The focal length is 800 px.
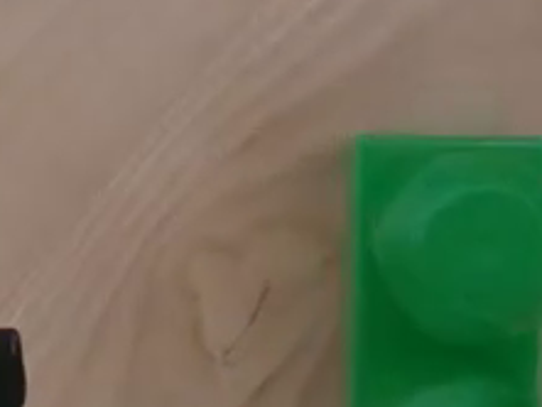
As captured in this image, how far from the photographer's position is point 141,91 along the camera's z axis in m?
0.14

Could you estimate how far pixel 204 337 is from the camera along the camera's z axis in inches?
5.87

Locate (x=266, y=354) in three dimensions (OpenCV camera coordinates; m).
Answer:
(-0.001, 0.029, 0.150)

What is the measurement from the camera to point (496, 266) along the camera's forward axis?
115 millimetres

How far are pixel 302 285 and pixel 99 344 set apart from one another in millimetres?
40

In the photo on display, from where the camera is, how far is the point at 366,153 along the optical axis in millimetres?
131

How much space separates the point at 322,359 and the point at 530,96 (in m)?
0.06

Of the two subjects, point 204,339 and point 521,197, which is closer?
point 521,197

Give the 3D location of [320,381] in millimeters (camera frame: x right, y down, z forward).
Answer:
(9, 34, 151)

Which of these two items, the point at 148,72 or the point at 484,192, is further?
the point at 148,72

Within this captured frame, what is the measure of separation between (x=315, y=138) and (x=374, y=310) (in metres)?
0.04

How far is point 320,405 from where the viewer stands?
0.496 ft

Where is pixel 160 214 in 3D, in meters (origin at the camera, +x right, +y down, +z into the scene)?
(-0.021, 0.002, 0.147)

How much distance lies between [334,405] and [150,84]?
0.07m

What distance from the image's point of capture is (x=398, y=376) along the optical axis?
12.4 centimetres

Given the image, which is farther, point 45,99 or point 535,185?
point 45,99

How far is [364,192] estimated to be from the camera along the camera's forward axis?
0.13m

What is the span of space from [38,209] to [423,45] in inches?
3.02

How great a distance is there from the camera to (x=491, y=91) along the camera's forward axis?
5.80 inches

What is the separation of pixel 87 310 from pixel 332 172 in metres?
0.05

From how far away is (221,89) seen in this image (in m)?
0.15
